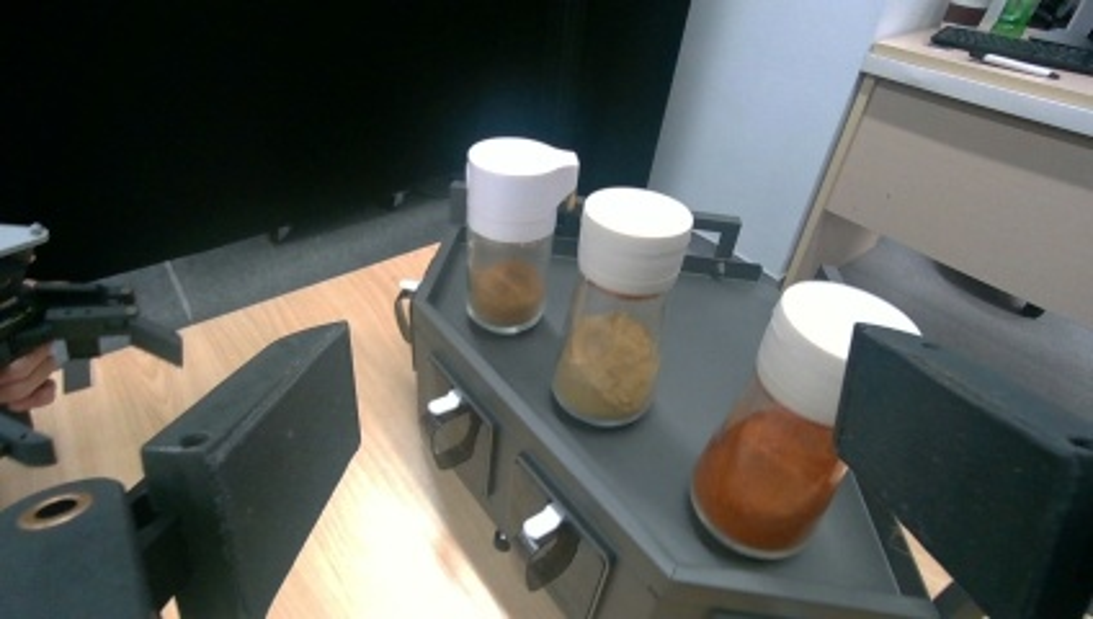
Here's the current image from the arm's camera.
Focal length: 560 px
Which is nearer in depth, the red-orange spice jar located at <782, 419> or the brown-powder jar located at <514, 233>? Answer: In this photo, of the red-orange spice jar located at <782, 419> and the brown-powder jar located at <514, 233>, the one closer to the camera is the red-orange spice jar.
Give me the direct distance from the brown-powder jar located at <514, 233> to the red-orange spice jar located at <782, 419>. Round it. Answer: In the real scene, the brown-powder jar located at <514, 233> and the red-orange spice jar located at <782, 419> are separated by 20 centimetres, point to point.
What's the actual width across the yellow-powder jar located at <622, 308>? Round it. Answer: For the yellow-powder jar located at <622, 308>, the width is 5 centimetres.
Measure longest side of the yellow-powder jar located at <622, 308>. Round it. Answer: In real life, the yellow-powder jar located at <622, 308> is about 15 centimetres long.
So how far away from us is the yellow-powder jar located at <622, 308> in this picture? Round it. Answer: The yellow-powder jar located at <622, 308> appears at a camera distance of 30 centimetres.
